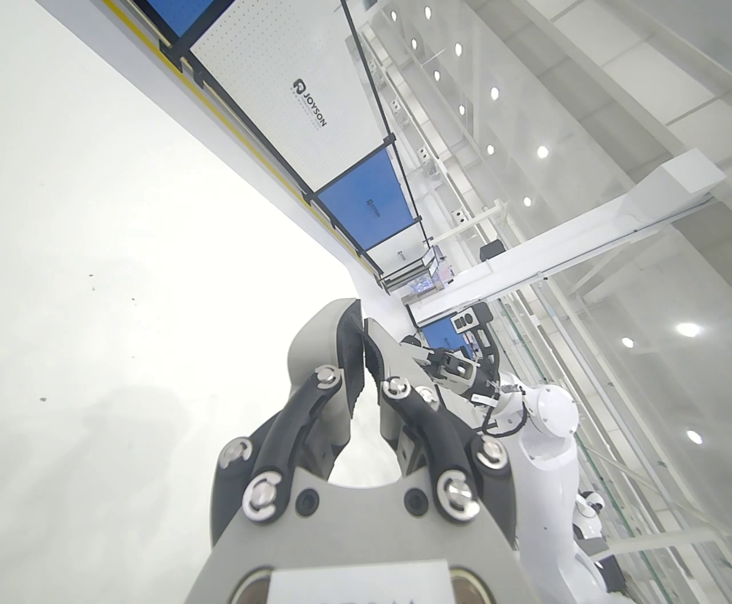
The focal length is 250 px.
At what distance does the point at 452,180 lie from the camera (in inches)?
190.87

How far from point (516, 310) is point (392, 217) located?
10.338 feet

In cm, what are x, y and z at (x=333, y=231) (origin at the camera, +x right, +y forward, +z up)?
(-25.5, 242.2, 75.4)

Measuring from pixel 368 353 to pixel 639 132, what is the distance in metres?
4.261

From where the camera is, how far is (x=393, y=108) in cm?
495.5

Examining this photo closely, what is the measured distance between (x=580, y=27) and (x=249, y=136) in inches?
152.27

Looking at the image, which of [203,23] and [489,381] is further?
[203,23]

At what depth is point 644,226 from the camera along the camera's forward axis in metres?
2.365

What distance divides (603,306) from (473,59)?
13.968ft

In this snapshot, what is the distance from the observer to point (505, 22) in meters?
3.434

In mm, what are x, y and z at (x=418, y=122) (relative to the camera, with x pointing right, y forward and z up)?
(1169, 5048, 3728)

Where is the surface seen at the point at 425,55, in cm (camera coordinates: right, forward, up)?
(123.5, 480.4, 481.9)

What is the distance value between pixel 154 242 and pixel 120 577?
0.242 m

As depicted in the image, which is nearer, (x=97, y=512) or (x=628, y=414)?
(x=97, y=512)

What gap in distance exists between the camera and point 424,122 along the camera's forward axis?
503.2 centimetres

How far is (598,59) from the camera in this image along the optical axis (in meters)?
2.685

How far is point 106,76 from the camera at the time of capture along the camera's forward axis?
27.1 cm

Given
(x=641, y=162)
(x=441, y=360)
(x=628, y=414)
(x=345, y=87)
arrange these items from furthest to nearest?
(x=628, y=414) → (x=641, y=162) → (x=345, y=87) → (x=441, y=360)

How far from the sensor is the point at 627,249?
301.5 cm

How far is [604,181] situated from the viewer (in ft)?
9.748

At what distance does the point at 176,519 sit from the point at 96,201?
0.251m

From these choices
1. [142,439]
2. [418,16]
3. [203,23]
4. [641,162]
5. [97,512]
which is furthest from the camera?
[418,16]

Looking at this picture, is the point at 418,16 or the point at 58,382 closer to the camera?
the point at 58,382
